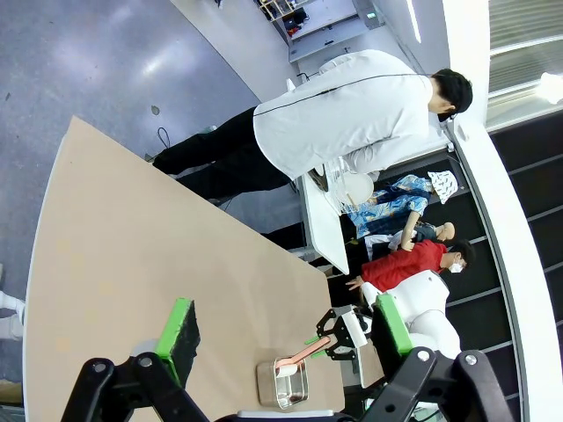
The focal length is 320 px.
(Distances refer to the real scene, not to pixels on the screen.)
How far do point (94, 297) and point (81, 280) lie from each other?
3.1 cm

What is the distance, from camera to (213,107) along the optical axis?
2.465 metres

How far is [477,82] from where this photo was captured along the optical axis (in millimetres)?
3139

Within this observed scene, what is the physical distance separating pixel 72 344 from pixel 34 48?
145.0 centimetres

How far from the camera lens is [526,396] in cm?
271.1

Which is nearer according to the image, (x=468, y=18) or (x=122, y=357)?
(x=122, y=357)

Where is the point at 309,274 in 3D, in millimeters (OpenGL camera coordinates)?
(107, -221, -1182)

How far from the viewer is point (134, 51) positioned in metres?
1.695

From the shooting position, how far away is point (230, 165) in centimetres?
118.1

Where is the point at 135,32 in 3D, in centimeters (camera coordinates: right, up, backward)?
(-96.9, 121.9, -173.1)

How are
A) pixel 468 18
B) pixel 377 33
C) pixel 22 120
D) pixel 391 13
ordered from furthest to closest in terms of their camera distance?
pixel 377 33 > pixel 391 13 > pixel 468 18 > pixel 22 120

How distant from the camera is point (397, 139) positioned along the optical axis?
1.003 meters

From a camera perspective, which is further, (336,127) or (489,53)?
(489,53)

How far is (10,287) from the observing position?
0.785 metres

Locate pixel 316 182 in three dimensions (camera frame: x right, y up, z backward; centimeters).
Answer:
(19.3, 18.1, -171.7)

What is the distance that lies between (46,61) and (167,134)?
2.928 feet

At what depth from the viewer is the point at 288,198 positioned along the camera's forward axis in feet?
11.742

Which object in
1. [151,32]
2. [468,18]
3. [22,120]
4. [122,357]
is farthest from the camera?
[468,18]

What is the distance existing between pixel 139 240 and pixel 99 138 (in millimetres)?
186

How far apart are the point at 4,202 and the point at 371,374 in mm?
2283

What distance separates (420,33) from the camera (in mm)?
3281

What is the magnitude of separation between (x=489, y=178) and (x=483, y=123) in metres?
0.837

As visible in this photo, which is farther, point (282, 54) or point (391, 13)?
point (282, 54)
